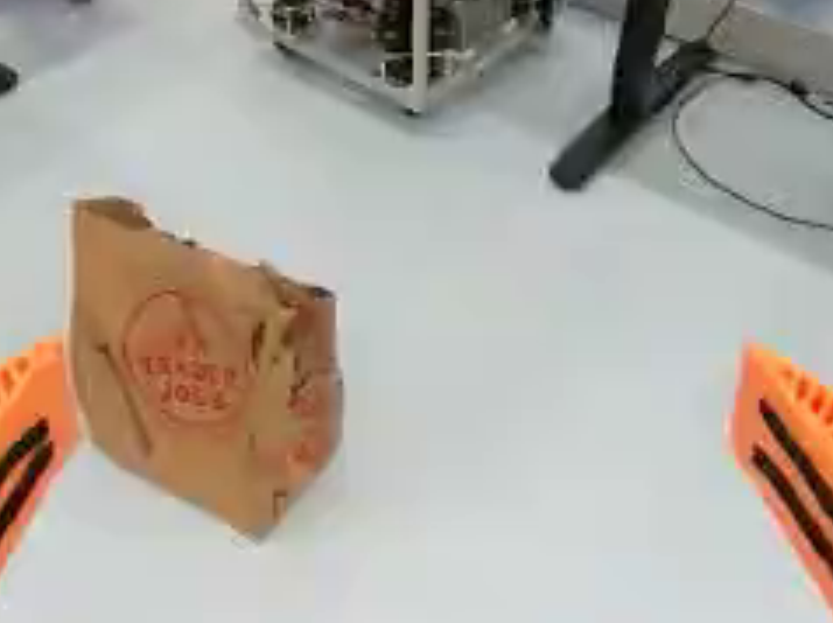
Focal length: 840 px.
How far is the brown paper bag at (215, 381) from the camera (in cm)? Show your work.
Actual size: about 36.4 cm
Endpoints: (72, 316), (336, 437)
Size in pixels = sqrt((336 - 72)^2 + (437 - 316)^2) = 290 px
Distance from the camera = focal length * actual size / size in pixels = 840 * 36.4 / 290 = 105.4 cm
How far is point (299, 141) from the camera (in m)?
1.62
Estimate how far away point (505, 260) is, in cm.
138.2
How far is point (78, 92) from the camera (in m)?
1.74
